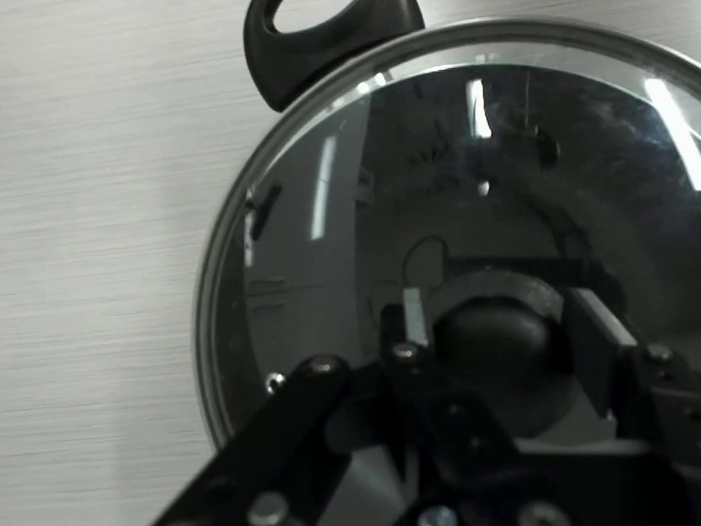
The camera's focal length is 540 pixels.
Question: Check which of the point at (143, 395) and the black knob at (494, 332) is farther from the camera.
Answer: the point at (143, 395)

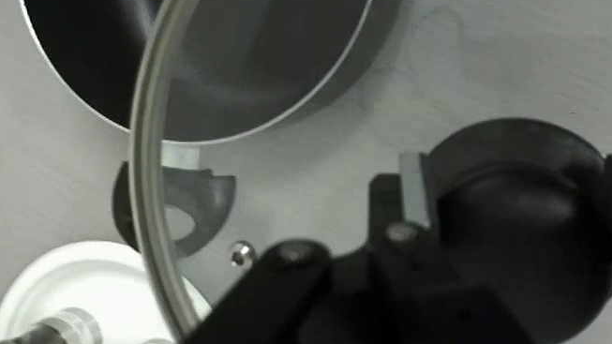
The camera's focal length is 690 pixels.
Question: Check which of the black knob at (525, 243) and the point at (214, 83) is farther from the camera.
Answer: the point at (214, 83)

